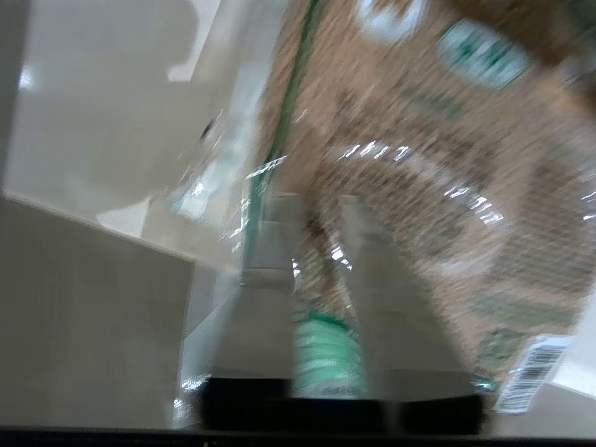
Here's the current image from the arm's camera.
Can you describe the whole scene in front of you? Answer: The view is blurry, with two gripper fingers reaching in from the bottom over a shiny, clear plastic package with brown and green printing and a barcode label. Something green and ridged shows between the fingers. Pale, glossy tiles with light seams fill the left side.
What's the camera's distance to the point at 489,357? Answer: 215 mm
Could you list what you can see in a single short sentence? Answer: I can see two gripper fingers, a brown plastic package with green markings, a barcode, a green ridged object and pale tiles.
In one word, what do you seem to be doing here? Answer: Grasping
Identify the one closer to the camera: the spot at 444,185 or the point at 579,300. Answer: the spot at 444,185
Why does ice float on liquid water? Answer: Water expands as it freezes, so ice is less dense than liquid water.
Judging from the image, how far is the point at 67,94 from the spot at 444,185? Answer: 210 mm
